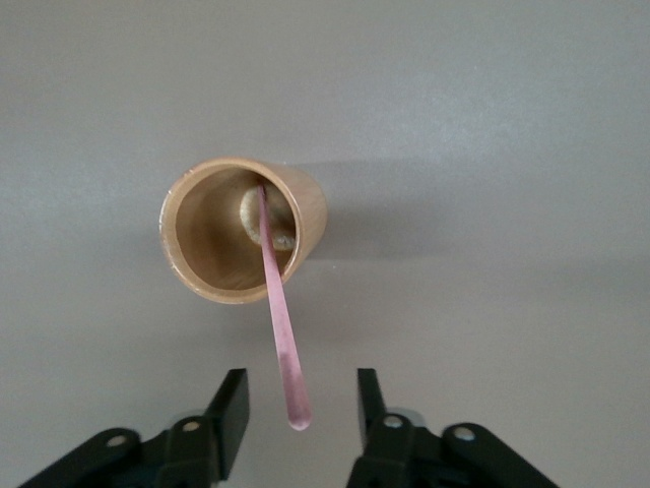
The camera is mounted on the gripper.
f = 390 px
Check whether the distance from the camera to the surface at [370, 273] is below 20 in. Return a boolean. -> True
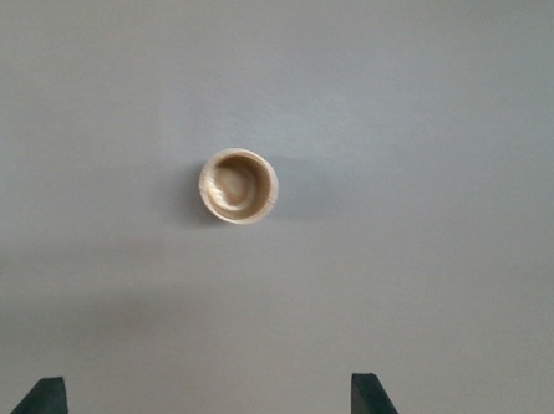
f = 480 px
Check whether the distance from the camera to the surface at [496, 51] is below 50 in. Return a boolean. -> True
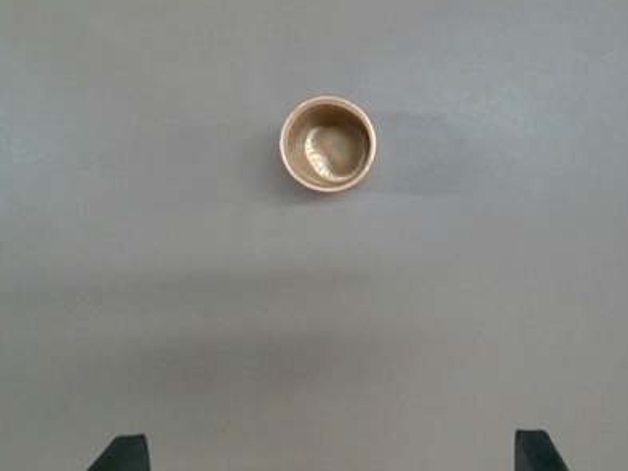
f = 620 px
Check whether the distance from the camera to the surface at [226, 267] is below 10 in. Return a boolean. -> False
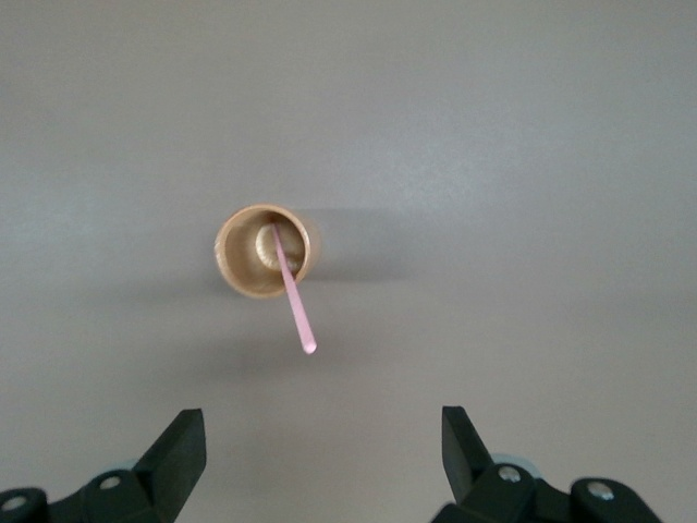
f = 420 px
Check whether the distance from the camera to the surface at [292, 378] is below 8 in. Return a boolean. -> False
